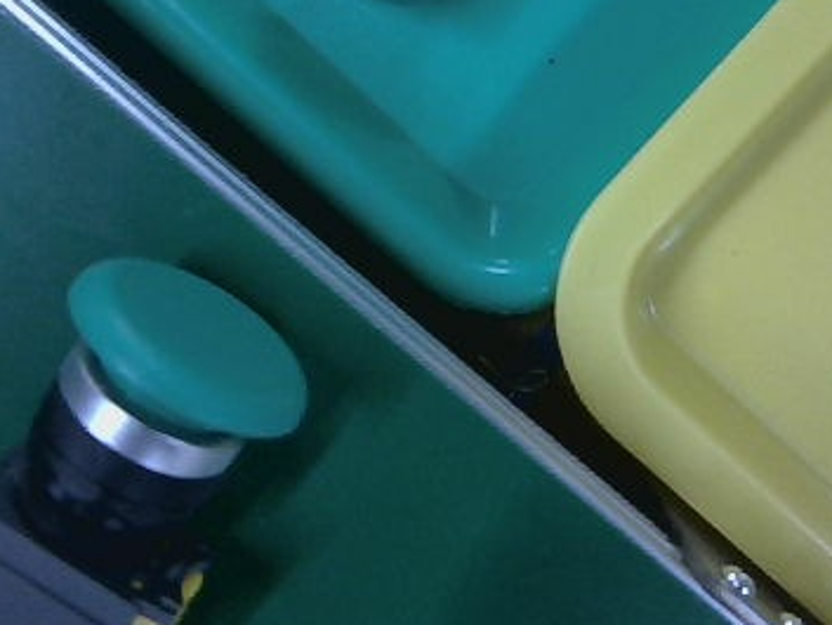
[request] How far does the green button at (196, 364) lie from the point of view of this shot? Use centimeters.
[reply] 16.5
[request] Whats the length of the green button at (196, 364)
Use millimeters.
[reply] 40
